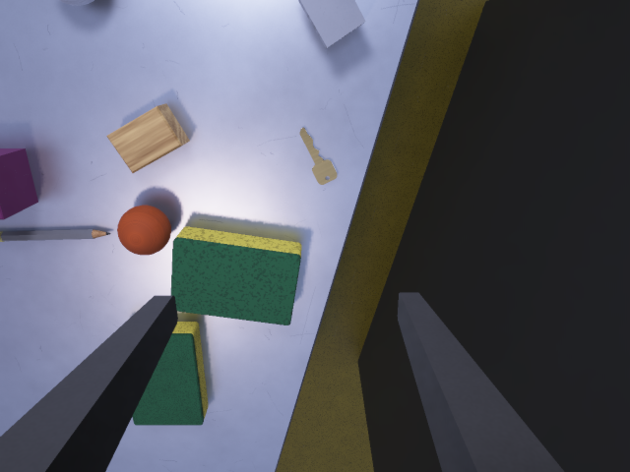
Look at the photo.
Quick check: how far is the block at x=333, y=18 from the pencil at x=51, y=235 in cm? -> about 31.1 cm
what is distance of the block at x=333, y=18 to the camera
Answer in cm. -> about 30.6 cm
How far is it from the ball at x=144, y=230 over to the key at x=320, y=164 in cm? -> about 15.9 cm
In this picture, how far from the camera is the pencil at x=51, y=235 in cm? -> about 39.6 cm
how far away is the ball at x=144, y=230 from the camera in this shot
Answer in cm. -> about 35.9 cm
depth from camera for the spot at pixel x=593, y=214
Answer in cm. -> about 56.5 cm
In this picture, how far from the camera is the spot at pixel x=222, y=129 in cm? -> about 37.0 cm
